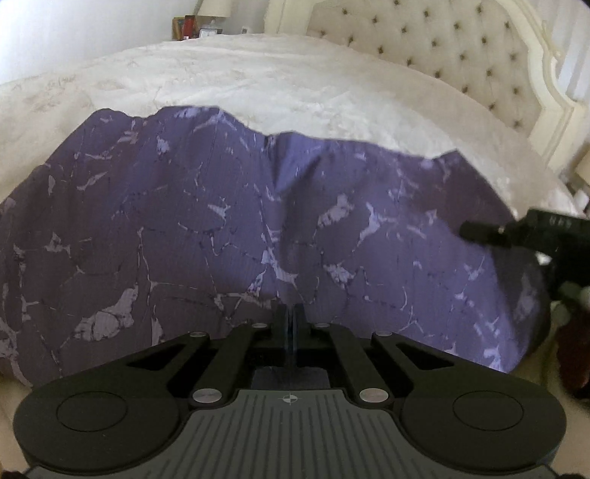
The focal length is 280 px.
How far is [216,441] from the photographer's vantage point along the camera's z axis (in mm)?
46

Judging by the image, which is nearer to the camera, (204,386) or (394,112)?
(204,386)

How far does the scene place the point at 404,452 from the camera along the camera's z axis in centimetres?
4.1

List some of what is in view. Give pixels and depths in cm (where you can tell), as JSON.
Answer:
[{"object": "purple patterned garment", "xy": [225, 230]}, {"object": "lamp", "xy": [213, 7]}, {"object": "bed", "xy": [292, 83], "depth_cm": 53.1}, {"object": "tufted headboard", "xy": [444, 45], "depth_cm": 91.5}]

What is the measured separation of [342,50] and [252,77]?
72.2cm

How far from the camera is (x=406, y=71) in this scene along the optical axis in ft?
3.171

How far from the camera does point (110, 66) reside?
0.414 meters

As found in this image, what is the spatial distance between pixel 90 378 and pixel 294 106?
436 millimetres

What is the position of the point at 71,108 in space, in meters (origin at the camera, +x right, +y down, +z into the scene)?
(-0.307, -0.185, 0.261)

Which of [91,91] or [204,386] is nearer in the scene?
[204,386]

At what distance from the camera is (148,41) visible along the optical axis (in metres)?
1.096

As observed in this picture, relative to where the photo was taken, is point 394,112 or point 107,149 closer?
point 107,149

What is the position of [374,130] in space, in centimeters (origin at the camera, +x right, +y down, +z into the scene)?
(13.2, -18.1, 42.8)

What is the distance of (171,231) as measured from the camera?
151 mm

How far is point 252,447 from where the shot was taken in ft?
0.148

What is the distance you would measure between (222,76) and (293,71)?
9.90 inches

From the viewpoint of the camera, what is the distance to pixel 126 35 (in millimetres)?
952

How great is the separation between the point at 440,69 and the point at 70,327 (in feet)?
4.767
